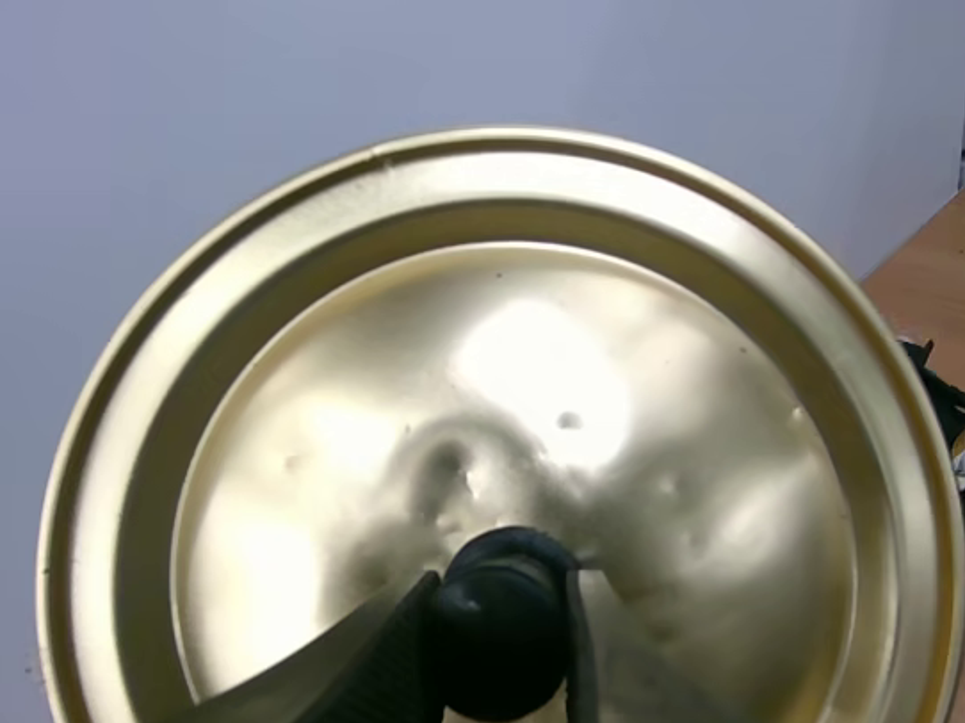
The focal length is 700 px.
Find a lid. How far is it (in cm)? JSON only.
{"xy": [462, 333], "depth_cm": 14.4}
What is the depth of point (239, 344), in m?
0.138
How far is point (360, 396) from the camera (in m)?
0.144
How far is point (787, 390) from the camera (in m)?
0.144
